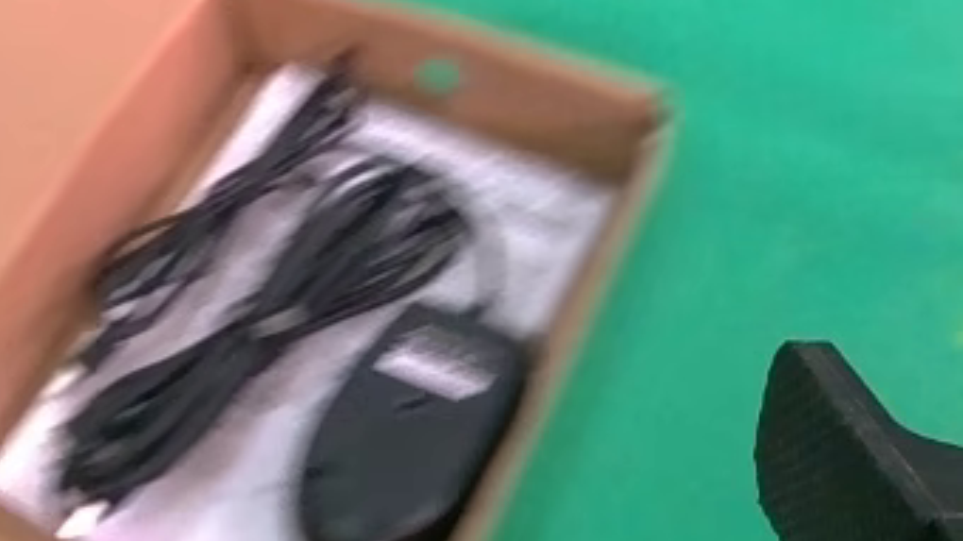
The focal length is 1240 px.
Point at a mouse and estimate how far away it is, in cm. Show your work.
Position in the image: (420, 412)
Edges: (331, 402), (476, 479)
Apparent span = sqrt((476 - 331)^2 + (479 - 402)^2) = 164 px
True span ≈ 5.3 cm
Distance from the camera = focal length * true span / apparent span = 1240 * 5.3 / 164 = 40.1 cm
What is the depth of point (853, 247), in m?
0.415
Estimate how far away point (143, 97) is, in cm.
45.2
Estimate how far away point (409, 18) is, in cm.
44.5
